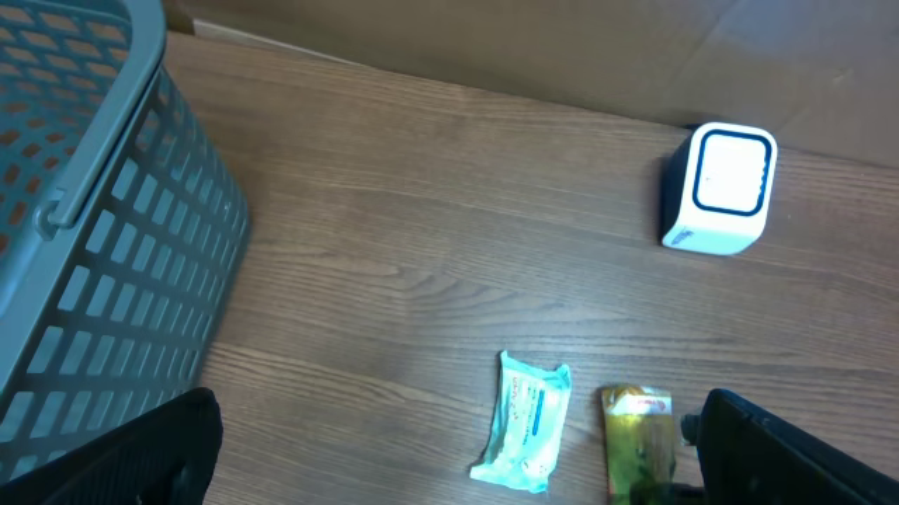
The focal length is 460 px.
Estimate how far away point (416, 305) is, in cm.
50.3
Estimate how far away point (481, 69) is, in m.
0.57
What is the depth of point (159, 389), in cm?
38.4
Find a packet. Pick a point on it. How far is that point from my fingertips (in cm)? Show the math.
Where the fingertips would meet: pixel (447, 416), depth ≈ 9.5 cm
Packet: pixel (516, 465), depth ≈ 43.0 cm
Forward = object depth - fingertip depth = 43.0 - 9.5 = 33.5 cm
Right of the fingertips ≈ 6.1 cm
Down from the fingertips ≈ 16.5 cm
Total distance = √(forward² + right² + down²) = √(33.5² + 6.1² + 16.5²) = 37.8 cm
